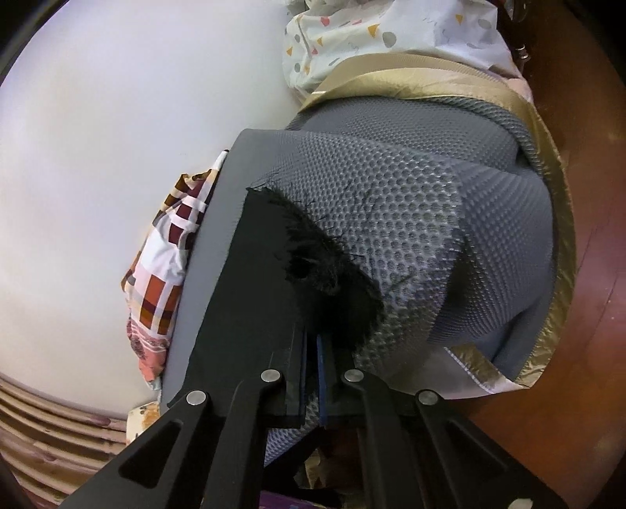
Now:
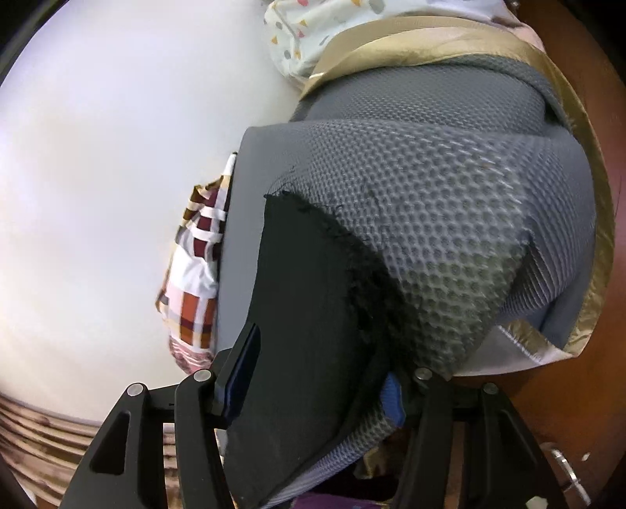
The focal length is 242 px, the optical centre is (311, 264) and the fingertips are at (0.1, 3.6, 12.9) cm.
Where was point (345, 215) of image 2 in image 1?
[315, 211]
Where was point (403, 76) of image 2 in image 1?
[393, 106]
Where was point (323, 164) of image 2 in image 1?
[305, 169]
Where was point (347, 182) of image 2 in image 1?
[322, 185]
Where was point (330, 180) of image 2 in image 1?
[309, 183]
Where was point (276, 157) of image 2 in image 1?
[264, 159]
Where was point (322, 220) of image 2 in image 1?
[295, 215]
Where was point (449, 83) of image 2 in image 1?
[431, 118]
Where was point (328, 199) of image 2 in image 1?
[303, 197]
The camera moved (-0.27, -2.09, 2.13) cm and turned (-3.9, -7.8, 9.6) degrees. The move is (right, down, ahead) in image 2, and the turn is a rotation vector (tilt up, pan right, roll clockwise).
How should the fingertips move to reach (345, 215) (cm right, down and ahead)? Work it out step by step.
Match in image 1: (315, 211)
Lens distortion: small
With the camera's turn undone = (315, 211) rotated by (3.9, 7.8, -9.6) degrees = (338, 190)
Parallax in y = 190 - 215 = -25 px
Pixels from centre = 190 - 264 = -74 px
Depth = (focal length * move down - pixels from centre * move ahead) / parallax = (242 * (-2.09) - (-74) * 2.13) / (-25) = (-505.78 - (-157.62)) / (-25) = -348.16 / (-25) = 13.9 cm
Right of the camera = (x - centre x) * depth / focal length = (345 - 311) * 13.9 / 242 = 2.0 cm
Down from the camera = (y - centre y) * depth / focal length = (215 - 264) * 13.9 / 242 = -2.8 cm
From the fingertips = (right, down, depth) - fingertips = (2.0, -2.8, 13.9) - (0.1, 3.6, 12.9) = (1.9, -6.4, 1.0) cm
If I closed now, would that point be between the fingertips? no
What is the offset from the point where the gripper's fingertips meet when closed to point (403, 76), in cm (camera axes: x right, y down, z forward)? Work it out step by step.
Match in image 1: (393, 106)
Lens distortion: too large to triangulate
Depth: about 17.7 cm
Right of the camera: about 9.3 cm
Down from the camera: about -19.2 cm
From the fingertips = (right, down, depth) - fingertips = (9.3, -19.2, 17.7) - (0.1, 3.6, 12.9) = (9.2, -22.8, 4.8) cm
If I closed now, would that point be between the fingertips? no
